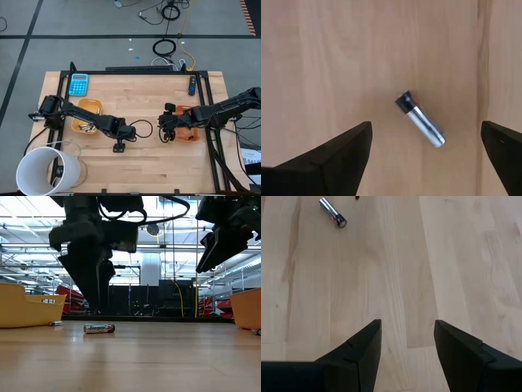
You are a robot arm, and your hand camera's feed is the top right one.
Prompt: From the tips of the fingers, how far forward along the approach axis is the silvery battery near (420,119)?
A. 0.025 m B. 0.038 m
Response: A. 0.025 m

